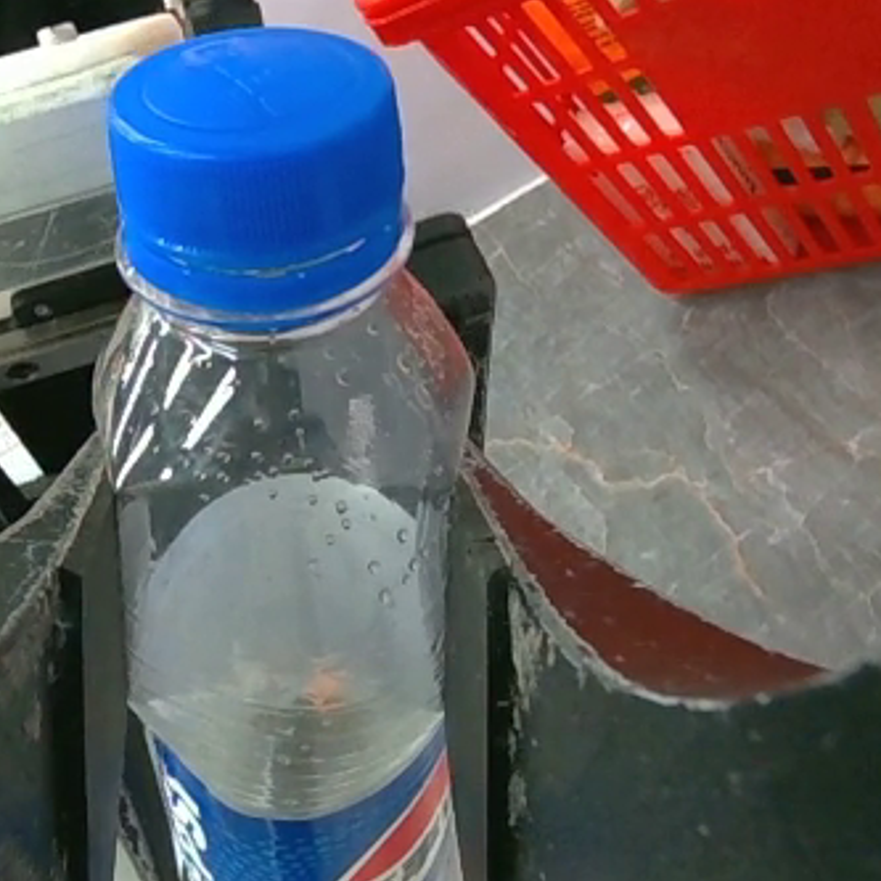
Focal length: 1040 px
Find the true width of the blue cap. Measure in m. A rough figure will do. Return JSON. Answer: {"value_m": 0.03}
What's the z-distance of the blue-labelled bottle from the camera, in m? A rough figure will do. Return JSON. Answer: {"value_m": 0.11}
